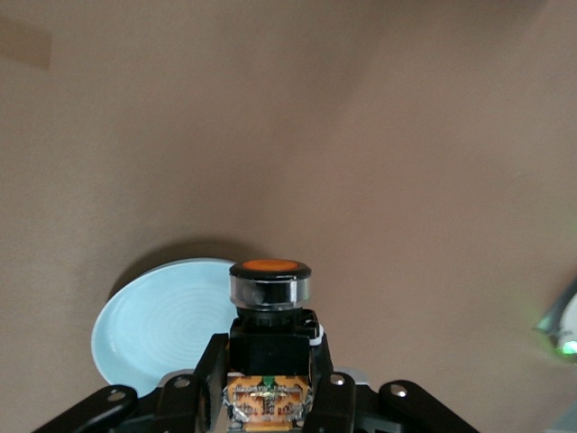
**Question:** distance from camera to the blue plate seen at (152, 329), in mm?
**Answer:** 335 mm

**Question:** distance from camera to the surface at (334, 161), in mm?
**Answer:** 304 mm

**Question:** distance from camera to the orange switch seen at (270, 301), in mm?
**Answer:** 138 mm

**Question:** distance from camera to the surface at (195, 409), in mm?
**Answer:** 102 mm

